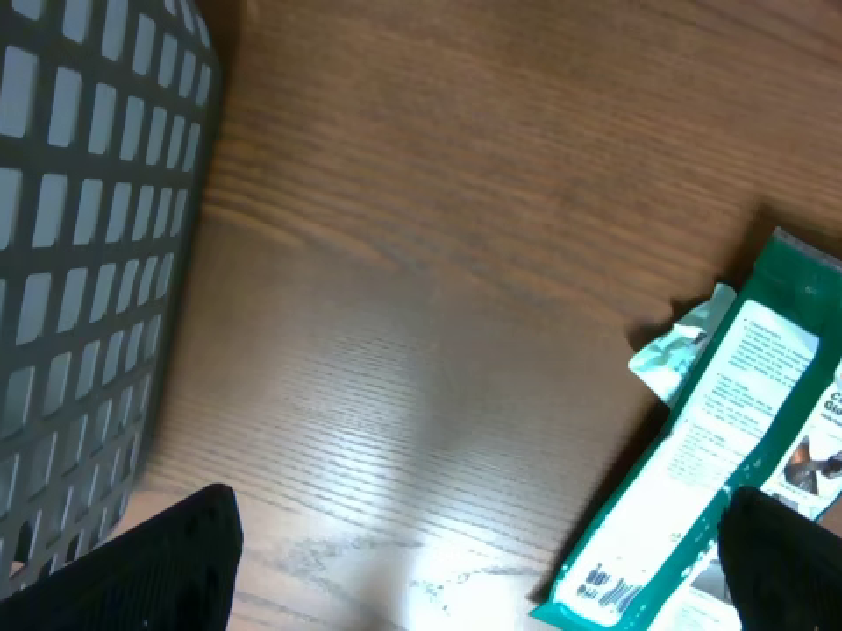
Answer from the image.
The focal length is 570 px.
### Is the gripper to the left of the packet at (820, 365) in the image? (Y/N)
Y

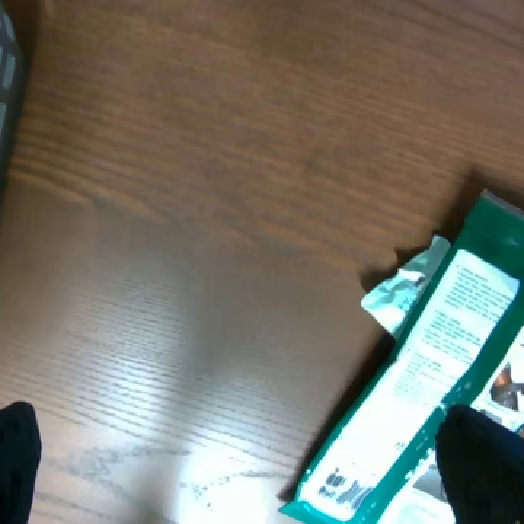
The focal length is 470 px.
### Is the gripper to the left of the packet at (514, 310) in the image? (Y/N)
Y

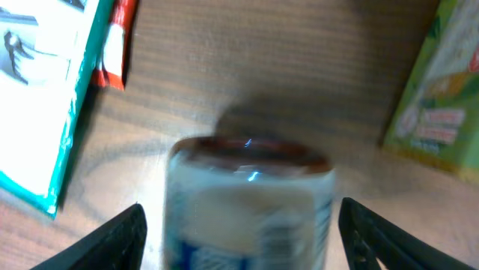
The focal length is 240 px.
### Is the gripper to the left of the package at (432, 132) in the image? (Y/N)
Y

